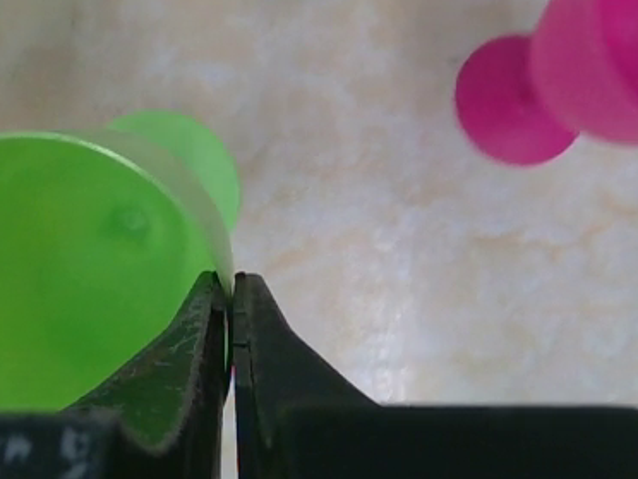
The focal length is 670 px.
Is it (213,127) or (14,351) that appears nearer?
(14,351)

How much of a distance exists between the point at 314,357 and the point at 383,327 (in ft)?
0.954

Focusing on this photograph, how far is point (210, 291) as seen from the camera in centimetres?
12.8

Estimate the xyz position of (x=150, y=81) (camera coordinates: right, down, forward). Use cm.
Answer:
(-9.5, -8.9, 36.7)

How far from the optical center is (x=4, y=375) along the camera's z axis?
0.557 feet

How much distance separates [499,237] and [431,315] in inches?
2.28

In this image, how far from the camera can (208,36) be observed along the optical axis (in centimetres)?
37.0

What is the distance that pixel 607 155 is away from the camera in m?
0.392

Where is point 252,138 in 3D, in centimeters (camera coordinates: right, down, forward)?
(-3.7, -5.7, 37.4)

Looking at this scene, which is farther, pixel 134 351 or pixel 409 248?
pixel 409 248

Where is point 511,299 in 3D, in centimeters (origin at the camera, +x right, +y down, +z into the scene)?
(10.6, 3.3, 39.0)

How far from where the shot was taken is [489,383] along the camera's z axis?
39.0 centimetres

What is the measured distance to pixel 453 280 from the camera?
386 millimetres

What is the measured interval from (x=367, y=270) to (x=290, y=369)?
0.292 meters

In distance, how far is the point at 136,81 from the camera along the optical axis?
0.367 metres

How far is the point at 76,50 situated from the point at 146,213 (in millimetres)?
209

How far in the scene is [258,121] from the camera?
0.374m

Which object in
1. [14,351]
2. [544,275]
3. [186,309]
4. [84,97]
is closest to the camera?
[186,309]

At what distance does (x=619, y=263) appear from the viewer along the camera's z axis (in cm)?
39.5

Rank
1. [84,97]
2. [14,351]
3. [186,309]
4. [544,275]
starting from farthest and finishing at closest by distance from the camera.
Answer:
[544,275] → [84,97] → [14,351] → [186,309]

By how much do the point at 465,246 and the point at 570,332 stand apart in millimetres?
75

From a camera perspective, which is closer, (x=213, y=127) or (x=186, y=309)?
(x=186, y=309)

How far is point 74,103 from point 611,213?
309 mm
